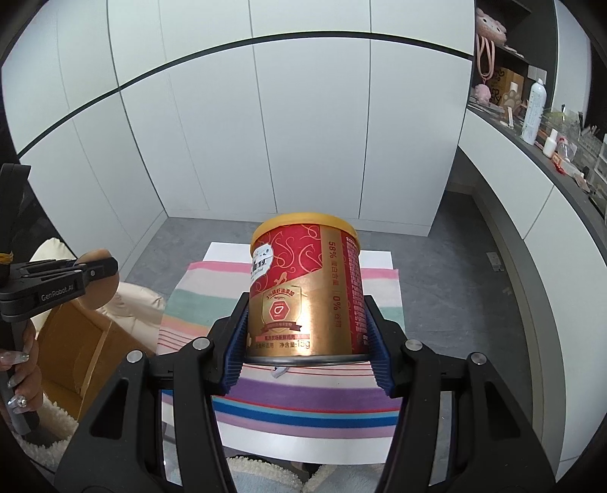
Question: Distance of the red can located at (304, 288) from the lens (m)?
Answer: 0.086 m

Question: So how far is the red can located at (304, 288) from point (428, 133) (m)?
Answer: 1.074 m

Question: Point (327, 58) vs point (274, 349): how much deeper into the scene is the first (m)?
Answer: 0.646 m

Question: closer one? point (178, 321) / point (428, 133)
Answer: Point (178, 321)

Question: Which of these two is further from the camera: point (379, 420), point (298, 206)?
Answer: Point (298, 206)

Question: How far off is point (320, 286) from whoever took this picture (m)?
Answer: 0.086 m

